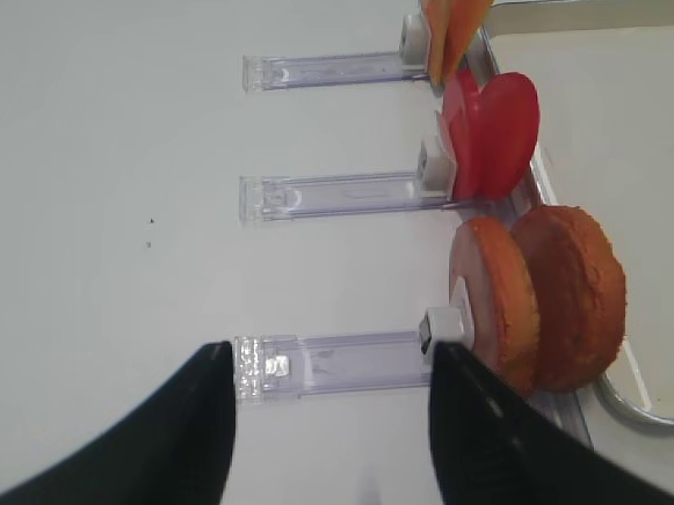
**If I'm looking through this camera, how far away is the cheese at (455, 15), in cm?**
41.6 cm.

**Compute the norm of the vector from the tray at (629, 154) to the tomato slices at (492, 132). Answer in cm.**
14.1 cm.

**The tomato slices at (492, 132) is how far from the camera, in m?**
0.344 m.

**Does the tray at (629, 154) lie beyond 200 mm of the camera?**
Yes.

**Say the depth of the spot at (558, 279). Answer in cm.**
27.2 cm.

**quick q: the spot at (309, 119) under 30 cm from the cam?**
No.

